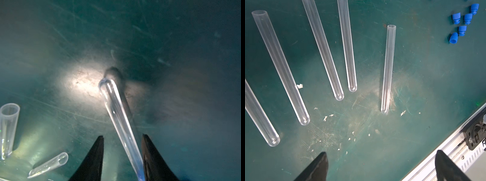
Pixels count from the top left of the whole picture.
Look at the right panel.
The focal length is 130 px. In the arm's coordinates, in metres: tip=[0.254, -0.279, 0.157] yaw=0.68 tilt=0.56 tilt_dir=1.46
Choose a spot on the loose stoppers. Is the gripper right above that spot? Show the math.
Loose stoppers: at (468, 18)
Where the gripper would land: (347, 97)
Error right in the picture ≈ 0.281 m
Error up in the picture ≈ 0.150 m
Picture right, in the arm's axes = (cos(yaw), sin(yaw)) = (cos(0.68), sin(0.68)) = (0.778, 0.629)
Picture up, in the arm's axes = (-sin(yaw), cos(yaw)) = (-0.629, 0.778)
Move = error right · picture right + error up · picture up = 0.281 · (0.778, 0.629) + 0.150 · (-0.629, 0.778) = (0.124, 0.293) m
Goal = tip + move = (0.254, -0.279) + (0.124, 0.293) = (0.378, 0.014) m
Distance to move = √(0.124² + 0.293²) = 0.318 m
Lined up (within 0.02 m)? 0.318 ≥ 0.02, so no
